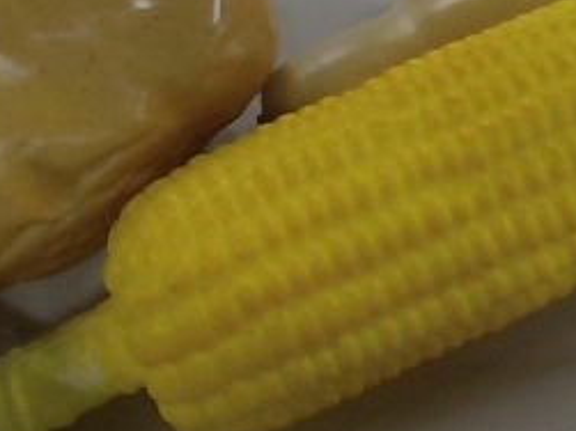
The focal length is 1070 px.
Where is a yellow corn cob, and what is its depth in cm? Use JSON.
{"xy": [430, 205], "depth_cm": 16.3}
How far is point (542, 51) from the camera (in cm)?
17.4
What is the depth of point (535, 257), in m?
0.167
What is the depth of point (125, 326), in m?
0.165
